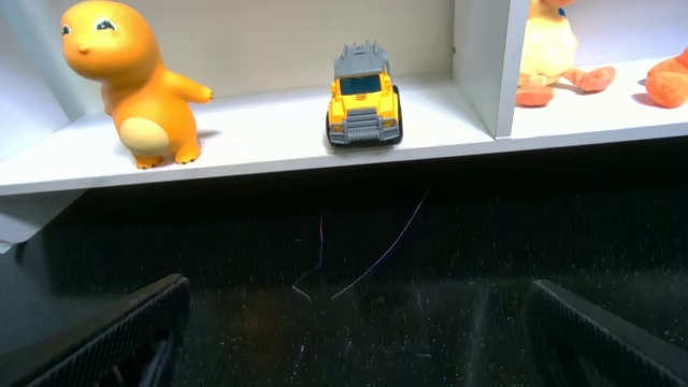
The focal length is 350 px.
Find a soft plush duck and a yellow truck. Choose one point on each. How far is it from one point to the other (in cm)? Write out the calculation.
Soft plush duck: pixel (668, 75), depth: about 26.4 cm
Yellow truck: pixel (363, 112), depth: about 26.4 cm
Difference across the image: about 23.4 cm
Depth difference = 26.4 - 26.4 = 0.0 cm
Distance = sqrt(difference across the image^2 + depth difference^2) = sqrt(23.4^2 + 0.0^2) = 23.4 cm
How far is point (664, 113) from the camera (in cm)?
26.6
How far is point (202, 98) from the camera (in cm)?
31.5
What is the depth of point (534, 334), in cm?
9.1
